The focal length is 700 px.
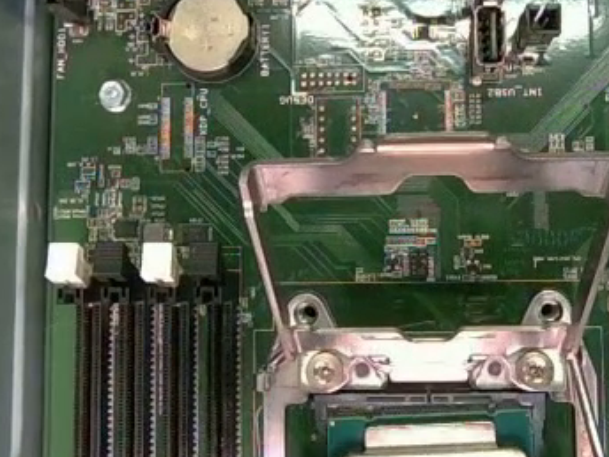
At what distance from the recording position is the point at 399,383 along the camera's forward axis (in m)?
0.15

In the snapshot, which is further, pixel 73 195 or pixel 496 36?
pixel 73 195

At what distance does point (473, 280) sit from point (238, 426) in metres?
0.06

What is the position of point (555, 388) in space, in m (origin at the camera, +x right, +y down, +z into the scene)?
(0.055, 0.036, 0.151)

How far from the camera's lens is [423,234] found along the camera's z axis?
6.36 inches

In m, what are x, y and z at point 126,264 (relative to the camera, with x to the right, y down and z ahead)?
(-0.038, 0.008, 0.155)

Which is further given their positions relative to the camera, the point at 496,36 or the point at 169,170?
the point at 169,170

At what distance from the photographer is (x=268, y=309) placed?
6.55 inches

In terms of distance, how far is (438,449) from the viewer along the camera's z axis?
0.493ft

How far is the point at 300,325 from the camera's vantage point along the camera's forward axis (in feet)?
0.53

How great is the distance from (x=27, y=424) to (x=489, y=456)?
10.4cm

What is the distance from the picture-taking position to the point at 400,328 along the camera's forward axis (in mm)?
161

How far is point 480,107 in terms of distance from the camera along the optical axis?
6.33 inches

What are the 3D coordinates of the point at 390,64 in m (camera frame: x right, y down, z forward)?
(0.021, -0.039, 0.164)

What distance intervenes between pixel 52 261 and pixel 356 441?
7.6 centimetres

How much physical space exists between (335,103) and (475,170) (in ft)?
0.22

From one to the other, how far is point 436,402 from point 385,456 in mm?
16

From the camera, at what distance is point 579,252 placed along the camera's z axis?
15.6 centimetres

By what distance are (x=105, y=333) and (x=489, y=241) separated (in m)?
0.09

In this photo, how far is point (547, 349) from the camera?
0.497 feet
